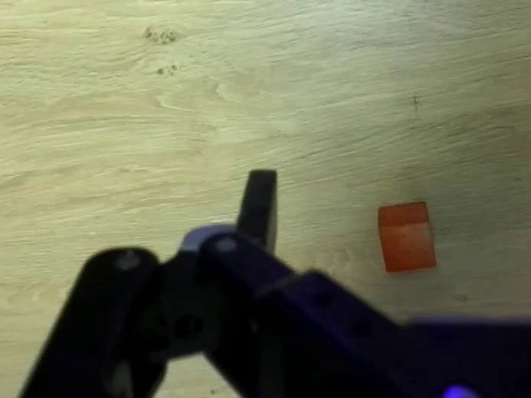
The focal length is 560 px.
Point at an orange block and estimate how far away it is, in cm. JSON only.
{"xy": [407, 249], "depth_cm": 43.0}
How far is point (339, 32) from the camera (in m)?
0.42
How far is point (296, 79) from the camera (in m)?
0.43
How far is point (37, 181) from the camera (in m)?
0.49
